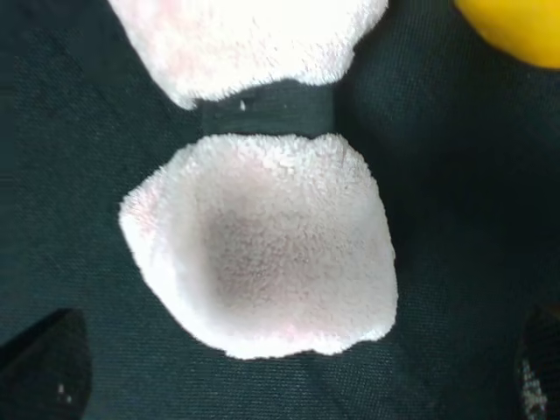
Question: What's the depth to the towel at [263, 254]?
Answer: 7.1 in.

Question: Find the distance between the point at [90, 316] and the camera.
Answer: 9.9 in.

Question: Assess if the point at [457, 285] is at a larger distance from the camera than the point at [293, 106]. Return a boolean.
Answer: True

